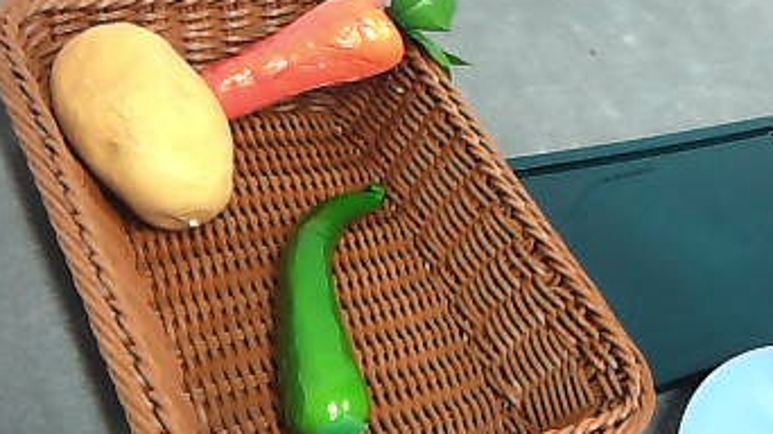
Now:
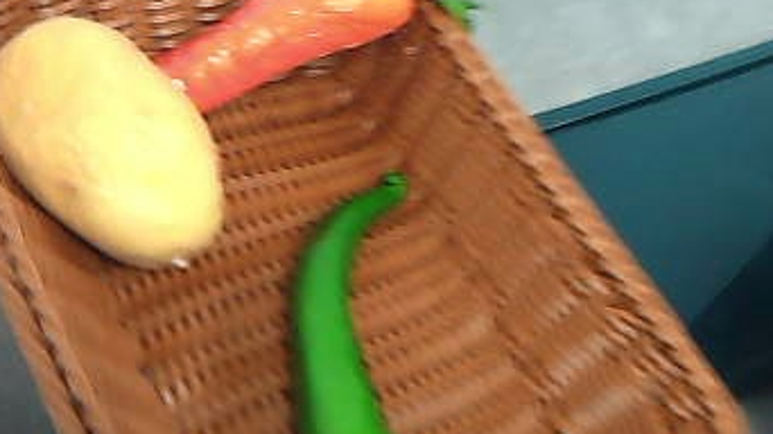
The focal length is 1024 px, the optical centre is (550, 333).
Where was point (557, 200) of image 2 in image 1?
[510, 201]
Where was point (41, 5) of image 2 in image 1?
[100, 21]
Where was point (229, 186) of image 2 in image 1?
[237, 181]
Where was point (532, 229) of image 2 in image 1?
[487, 226]
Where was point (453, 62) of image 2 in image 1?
[434, 96]
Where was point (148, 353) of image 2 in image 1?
[157, 294]
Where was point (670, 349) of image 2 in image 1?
[595, 315]
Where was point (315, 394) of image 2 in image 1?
[296, 325]
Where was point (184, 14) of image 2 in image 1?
[214, 44]
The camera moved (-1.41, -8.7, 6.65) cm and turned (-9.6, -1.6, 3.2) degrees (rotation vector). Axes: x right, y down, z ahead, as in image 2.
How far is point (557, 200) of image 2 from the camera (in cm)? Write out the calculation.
Same point in image 1: (510, 201)
Lens distortion: small
Without the rotation = (510, 201) rotated by (9.6, 1.6, -3.2) degrees = (525, 23)
Disparity in y = 23 - 200 = -177 px
Pixels from centre = 23 - 333 = -310 px
Depth = (focal length · move down - pixels from centre · move ahead) / disparity = (1024 · (-8.7) - (-310) · 6.65) / (-177) = (-8908.8 - (-2061.5)) / (-177) = -6847.3 / (-177) = 38.7 cm
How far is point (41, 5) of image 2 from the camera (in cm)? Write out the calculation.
Same point in image 1: (100, 21)
Lens distortion: small
Without the rotation = (100, 21) rotated by (9.6, 1.6, -3.2) degrees = (83, -146)
Disparity in y = -146 - 5 = -151 px
Pixels from centre = -146 - 333 = -479 px
Depth = (focal length · move down - pixels from centre · move ahead) / disparity = (1024 · (-8.7) - (-479) · 6.65) / (-151) = (-8908.8 - (-3185.35)) / (-151) = -5723.45 / (-151) = 37.9 cm
